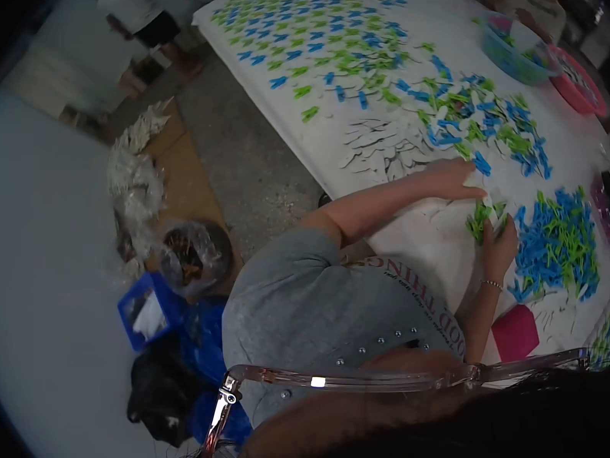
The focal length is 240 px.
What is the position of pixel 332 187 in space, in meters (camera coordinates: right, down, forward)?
(0.060, -0.093, 0.523)

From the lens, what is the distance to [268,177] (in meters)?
1.360

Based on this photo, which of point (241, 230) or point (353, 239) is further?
point (241, 230)

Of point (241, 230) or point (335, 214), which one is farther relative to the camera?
point (241, 230)

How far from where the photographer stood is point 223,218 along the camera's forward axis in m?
1.418

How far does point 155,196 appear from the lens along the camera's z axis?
5.102ft

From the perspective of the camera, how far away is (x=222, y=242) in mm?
1248

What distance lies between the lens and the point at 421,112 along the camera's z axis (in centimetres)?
45.9

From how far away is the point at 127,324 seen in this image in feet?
4.076

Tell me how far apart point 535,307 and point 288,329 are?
57.7 centimetres

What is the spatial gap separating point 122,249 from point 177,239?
71.7 cm

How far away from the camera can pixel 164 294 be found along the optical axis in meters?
1.238

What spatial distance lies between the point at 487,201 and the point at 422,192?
7.37 inches

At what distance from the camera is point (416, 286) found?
0.898 feet

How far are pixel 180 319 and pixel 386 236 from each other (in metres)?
1.232

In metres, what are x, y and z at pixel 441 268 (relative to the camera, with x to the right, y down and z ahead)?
(0.274, 0.079, 0.414)

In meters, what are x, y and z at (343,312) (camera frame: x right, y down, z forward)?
(0.036, 0.079, 0.212)

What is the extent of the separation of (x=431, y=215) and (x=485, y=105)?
1.094 ft

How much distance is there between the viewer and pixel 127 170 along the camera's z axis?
5.728 feet

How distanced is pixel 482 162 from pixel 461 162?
0.401 ft
